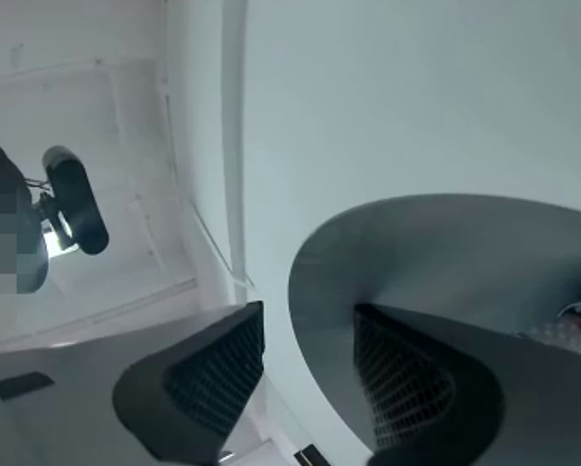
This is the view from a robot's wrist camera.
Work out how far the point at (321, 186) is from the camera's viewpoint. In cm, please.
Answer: 52 cm
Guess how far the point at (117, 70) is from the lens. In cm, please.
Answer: 107 cm
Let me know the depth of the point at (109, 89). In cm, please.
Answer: 111 cm
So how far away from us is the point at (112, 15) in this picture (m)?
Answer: 0.84 m
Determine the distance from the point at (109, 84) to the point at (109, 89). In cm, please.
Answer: 3 cm
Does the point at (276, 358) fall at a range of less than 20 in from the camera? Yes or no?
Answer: no
